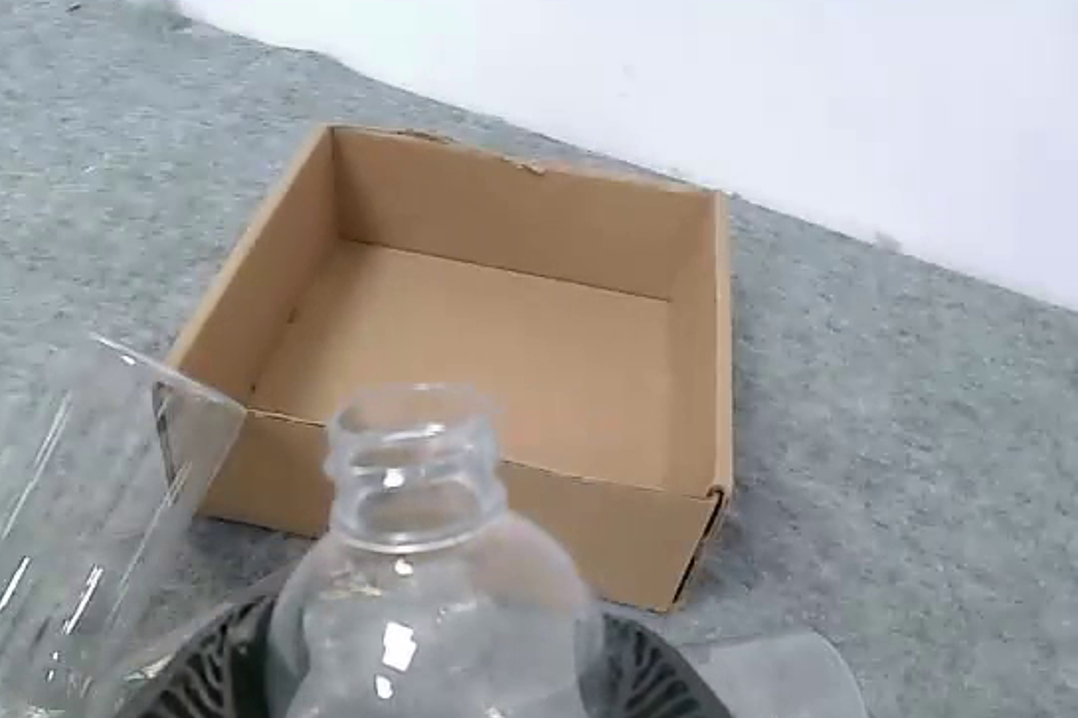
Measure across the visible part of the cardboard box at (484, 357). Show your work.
Physical size: about 15.4 cm
Opposite edges: (204, 298), (730, 410)
Size in the image = sqrt((730 - 204)^2 + (410 - 298)^2) = 538 px
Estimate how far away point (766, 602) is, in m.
0.271
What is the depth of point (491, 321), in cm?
34.7
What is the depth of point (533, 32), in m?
0.436
